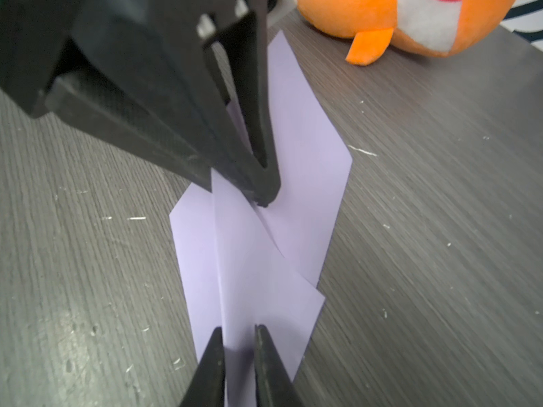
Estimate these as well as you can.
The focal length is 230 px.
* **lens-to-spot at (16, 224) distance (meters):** 0.114
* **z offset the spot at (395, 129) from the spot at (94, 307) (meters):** 0.108
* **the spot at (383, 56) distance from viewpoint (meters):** 0.267
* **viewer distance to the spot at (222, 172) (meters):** 0.080
